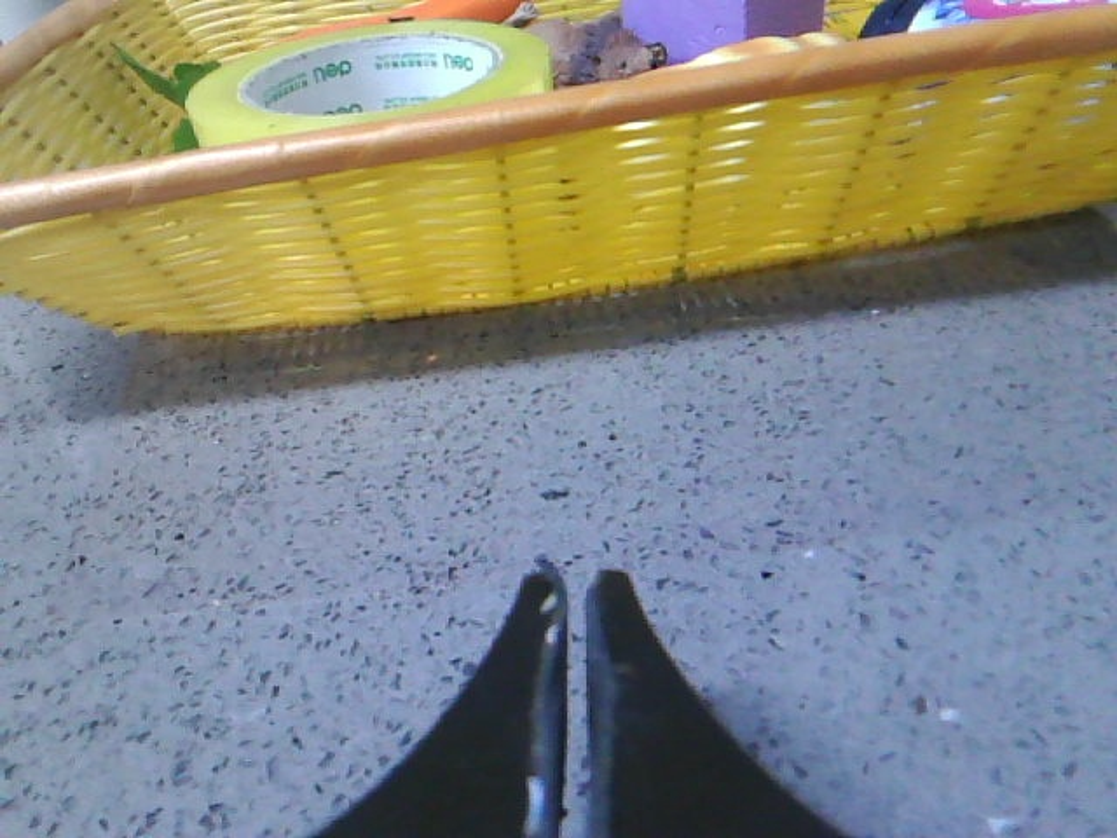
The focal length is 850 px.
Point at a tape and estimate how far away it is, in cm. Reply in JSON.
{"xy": [370, 79], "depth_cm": 30.4}
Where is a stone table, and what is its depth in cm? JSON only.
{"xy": [526, 454], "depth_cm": 20.3}
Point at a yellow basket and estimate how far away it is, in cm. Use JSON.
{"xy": [576, 199], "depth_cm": 21.0}
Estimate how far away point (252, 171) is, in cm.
18.6
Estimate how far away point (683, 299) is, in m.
0.251
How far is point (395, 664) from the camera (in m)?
0.160
